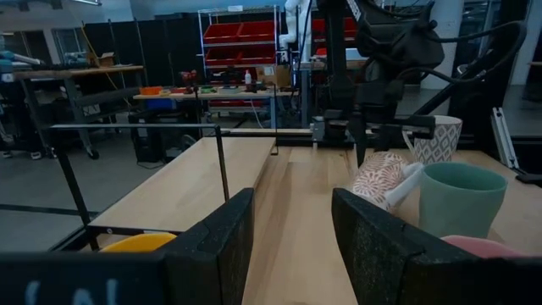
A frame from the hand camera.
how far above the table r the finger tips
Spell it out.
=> Twenty centimetres
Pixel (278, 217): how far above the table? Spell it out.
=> Zero centimetres
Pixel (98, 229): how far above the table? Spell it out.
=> Four centimetres
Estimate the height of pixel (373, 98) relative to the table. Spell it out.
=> Eighteen centimetres
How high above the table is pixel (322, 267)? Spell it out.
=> Zero centimetres
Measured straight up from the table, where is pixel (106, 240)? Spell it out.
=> Two centimetres
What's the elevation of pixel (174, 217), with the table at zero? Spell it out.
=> Five centimetres
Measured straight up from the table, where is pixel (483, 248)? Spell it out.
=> Ten centimetres
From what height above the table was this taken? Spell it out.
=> Twenty-five centimetres
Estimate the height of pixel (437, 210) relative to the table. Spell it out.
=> Six centimetres
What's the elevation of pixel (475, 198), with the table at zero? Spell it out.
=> Nine centimetres
